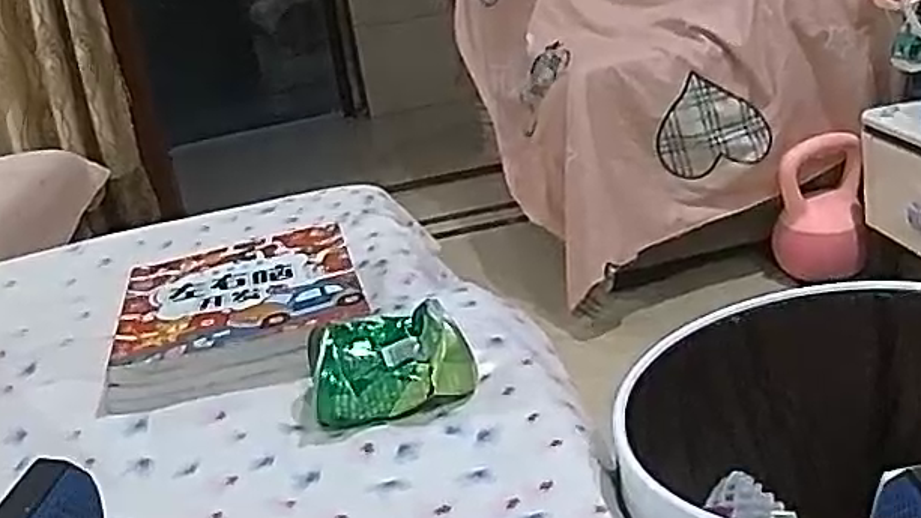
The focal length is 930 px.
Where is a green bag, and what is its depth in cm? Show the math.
Position in the image: (382, 365)
Edges: (313, 383), (466, 345)
Size in the image = √((466 − 313)² + (383 − 345)²) = 158 px
Physical size ≈ 7.8 cm
Depth = focal length × physical size / size in the image = 930 × 7.8 / 158 = 45.9 cm
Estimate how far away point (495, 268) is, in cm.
196.1
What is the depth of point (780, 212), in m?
1.650
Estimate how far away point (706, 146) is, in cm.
156.4
